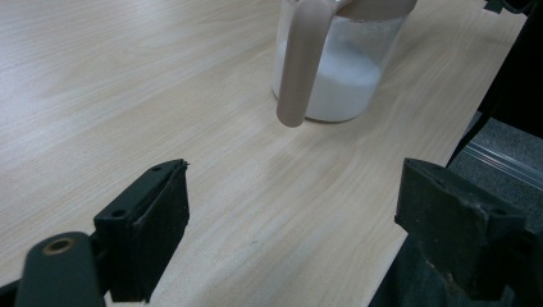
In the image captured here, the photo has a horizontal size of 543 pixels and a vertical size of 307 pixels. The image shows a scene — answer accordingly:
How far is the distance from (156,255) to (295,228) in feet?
0.282

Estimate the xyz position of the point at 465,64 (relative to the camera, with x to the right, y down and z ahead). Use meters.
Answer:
(0.205, -0.093, 0.288)

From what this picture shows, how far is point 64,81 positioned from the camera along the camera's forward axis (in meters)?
0.207

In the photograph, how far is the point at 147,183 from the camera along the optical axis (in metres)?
0.077

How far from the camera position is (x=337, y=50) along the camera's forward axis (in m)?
0.159

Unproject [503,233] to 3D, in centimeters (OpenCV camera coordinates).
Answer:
(5.2, 1.8, 6.1)

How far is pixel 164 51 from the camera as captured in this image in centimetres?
24.8

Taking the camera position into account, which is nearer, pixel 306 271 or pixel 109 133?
pixel 306 271

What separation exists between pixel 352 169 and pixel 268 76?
112mm

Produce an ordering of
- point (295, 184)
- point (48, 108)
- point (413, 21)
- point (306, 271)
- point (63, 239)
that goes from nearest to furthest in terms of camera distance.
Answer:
point (63, 239)
point (306, 271)
point (295, 184)
point (48, 108)
point (413, 21)

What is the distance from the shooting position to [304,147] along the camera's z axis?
0.186 m

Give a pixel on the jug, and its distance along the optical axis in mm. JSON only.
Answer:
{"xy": [336, 70], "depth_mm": 169}

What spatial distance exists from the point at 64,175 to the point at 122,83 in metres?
0.088

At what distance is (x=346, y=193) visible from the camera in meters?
0.164

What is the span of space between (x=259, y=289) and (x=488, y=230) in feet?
0.306

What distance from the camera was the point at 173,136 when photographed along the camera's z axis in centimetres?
18.1

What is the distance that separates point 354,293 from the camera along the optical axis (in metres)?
0.126
